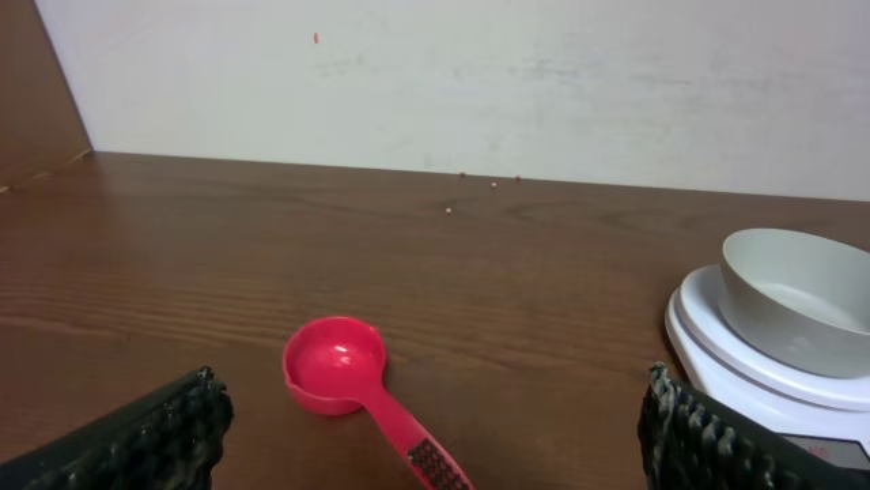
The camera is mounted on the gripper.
how far forward must the claw go to be level with the white scale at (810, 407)
It's 0.127 meters.
How much more forward travel do the fingers need to be level with the red scoop?
0.170 meters in the pointing direction.
Sideways, where's the white scale compared to the fingertips?
That's 0.228 meters to the right.
left or right for the red scoop
Left, no doubt.
The white scale: how far above or below the gripper axis, as the wrist camera sees it?
The white scale is 0.135 meters down.
